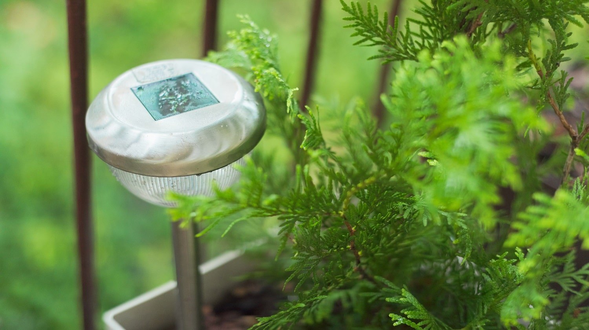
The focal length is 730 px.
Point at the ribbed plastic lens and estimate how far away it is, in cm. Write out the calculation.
Pixel: (177, 184)
Edge pixels: (125, 187), (238, 178)
Apparent size = sqrt((238 - 125)^2 + (187 - 178)^2) = 113 px
Real size: about 7.2 cm
Depth = focal length * real size / apparent size = 730 * 7.2 / 113 = 46.5 cm
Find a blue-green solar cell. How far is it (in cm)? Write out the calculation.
Pixel: (174, 95)
Edge pixels: (138, 98), (212, 94)
Apparent size = sqrt((212 - 138)^2 + (98 - 94)^2) = 74 px
Real size: about 4.8 cm
Depth = focal length * real size / apparent size = 730 * 4.8 / 74 = 47.4 cm
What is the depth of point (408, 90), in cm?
38.7
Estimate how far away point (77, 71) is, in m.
0.55
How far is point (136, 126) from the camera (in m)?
0.45
